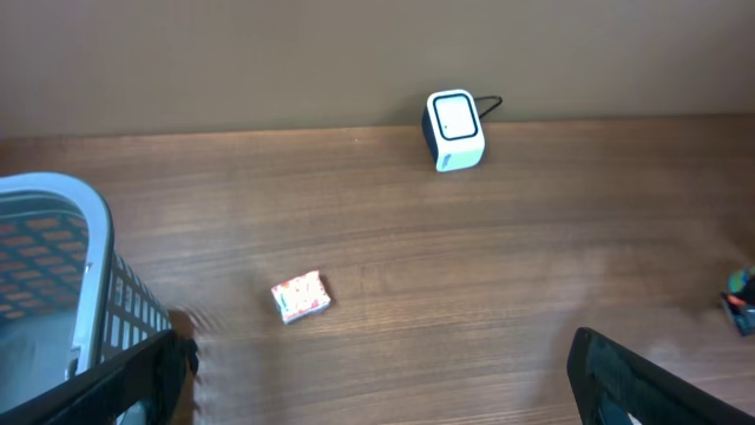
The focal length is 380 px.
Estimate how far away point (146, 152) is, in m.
0.669
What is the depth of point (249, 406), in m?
0.499
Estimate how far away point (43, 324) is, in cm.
49.3
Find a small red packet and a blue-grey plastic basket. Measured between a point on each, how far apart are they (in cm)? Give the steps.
Small red packet: pixel (300, 294), depth ≈ 54.1 cm
Blue-grey plastic basket: pixel (83, 311), depth ≈ 27.3 cm
Gap across the image ≈ 11.2 cm
Depth gap = 54.1 − 27.3 = 26.8 cm
Straight-line distance = √(gap across the image² + depth gap²) = √(11.2² + 26.8²) = 29.0 cm
